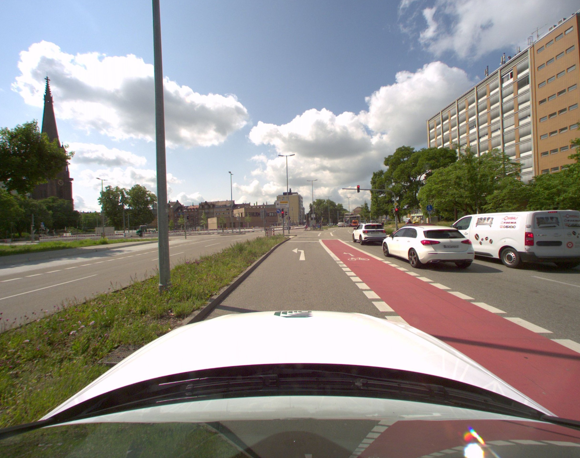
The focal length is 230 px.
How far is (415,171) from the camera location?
51.4 m

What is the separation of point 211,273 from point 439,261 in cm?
698

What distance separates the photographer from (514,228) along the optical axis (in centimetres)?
751

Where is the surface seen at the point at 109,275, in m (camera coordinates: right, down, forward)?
(-6.05, 1.53, 7.76)

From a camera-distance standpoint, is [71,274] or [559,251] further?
[71,274]

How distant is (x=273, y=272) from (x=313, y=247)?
8037mm

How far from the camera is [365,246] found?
51.1 feet

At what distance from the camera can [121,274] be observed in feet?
25.9

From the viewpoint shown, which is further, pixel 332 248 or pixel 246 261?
pixel 332 248

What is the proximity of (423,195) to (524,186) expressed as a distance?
8.31 metres

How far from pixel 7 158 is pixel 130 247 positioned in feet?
32.1

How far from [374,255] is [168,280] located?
29.3ft

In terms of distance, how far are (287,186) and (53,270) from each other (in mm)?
29071

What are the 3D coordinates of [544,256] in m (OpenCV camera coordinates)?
(7.63, 0.81, 6.92)

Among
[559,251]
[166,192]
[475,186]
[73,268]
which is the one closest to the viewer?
[166,192]

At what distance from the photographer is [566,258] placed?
686cm

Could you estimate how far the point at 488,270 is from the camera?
287 inches

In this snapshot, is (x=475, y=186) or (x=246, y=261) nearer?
(x=246, y=261)

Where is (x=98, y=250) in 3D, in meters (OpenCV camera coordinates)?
(-14.07, 1.55, 16.93)

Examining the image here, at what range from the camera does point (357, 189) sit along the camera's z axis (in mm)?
26598

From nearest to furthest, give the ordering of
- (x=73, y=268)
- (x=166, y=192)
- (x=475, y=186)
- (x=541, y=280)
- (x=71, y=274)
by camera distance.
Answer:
(x=166, y=192), (x=541, y=280), (x=71, y=274), (x=73, y=268), (x=475, y=186)

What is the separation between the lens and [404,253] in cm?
869

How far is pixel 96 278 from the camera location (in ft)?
24.0
